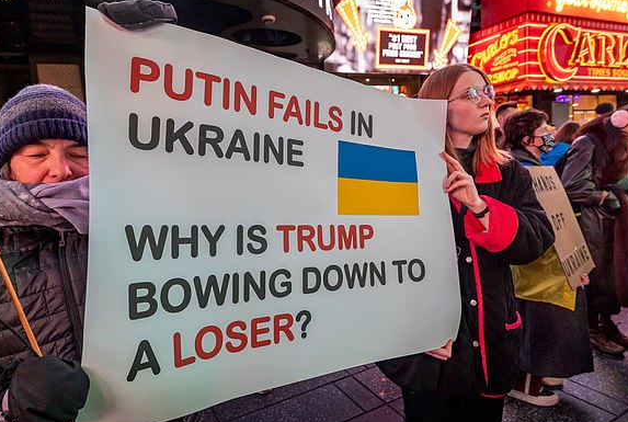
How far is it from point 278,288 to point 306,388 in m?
2.05

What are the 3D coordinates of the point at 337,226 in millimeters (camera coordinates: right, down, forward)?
(68, 45, 1151)

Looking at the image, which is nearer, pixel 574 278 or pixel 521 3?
pixel 574 278

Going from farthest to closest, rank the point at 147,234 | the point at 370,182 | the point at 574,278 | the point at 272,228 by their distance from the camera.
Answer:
the point at 574,278 > the point at 370,182 > the point at 272,228 > the point at 147,234

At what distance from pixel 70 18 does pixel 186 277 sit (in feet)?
8.67

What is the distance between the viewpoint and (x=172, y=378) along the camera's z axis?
90 centimetres

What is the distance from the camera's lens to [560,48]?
8580 mm

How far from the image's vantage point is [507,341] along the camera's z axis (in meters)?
1.48

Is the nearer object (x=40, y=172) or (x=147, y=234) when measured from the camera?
(x=147, y=234)

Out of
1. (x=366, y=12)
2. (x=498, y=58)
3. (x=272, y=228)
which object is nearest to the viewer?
(x=272, y=228)

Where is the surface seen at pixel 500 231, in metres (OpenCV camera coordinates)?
(0.62, 0.07, 1.30)

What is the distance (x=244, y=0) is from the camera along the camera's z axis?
174cm

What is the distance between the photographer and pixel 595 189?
2932 millimetres

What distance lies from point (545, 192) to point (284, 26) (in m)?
1.74

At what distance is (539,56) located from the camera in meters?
8.35

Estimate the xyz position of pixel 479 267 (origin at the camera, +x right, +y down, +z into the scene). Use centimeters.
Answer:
(61, 21, 145)

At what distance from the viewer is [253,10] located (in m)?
1.93

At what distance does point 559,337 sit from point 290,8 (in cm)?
239

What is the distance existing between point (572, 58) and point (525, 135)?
26.8ft

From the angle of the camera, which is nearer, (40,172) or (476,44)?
(40,172)

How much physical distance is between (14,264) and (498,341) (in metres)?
1.53

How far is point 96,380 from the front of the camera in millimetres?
829

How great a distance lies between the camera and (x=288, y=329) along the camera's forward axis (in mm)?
1052
